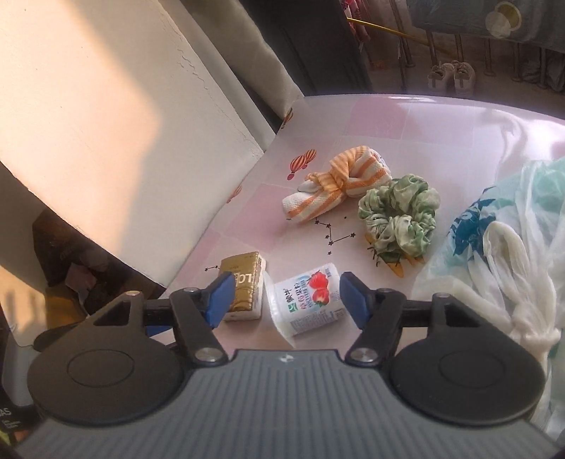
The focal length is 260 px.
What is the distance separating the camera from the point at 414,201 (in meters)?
0.233

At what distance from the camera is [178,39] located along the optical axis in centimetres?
27.7

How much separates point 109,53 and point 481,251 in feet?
1.418

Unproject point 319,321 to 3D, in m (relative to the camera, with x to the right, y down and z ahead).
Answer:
(0.028, 0.090, 0.212)

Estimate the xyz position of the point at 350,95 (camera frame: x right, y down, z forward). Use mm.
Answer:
(118, -226, 447)

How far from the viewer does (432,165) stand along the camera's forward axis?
0.951ft

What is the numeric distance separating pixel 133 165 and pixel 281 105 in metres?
0.288

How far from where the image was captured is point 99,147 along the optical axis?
251 millimetres

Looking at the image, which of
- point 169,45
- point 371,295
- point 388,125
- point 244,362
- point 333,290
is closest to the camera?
point 244,362

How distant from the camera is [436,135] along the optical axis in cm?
31.0

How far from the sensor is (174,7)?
0.256 metres

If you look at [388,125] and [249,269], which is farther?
[388,125]

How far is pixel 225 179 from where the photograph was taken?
407mm

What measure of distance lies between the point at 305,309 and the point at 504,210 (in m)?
0.191

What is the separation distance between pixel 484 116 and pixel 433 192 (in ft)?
0.662

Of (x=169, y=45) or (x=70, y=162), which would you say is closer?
(x=70, y=162)

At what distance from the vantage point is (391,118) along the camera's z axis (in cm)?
36.8

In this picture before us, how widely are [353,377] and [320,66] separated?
2.240 ft

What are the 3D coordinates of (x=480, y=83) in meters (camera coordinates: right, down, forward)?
(0.916, -0.633, 0.879)

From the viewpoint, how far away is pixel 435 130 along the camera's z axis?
314 millimetres

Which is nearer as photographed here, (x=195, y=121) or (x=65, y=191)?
(x=65, y=191)

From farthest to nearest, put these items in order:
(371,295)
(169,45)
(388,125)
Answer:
(388,125) → (169,45) → (371,295)

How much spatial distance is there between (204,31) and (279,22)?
0.214 m
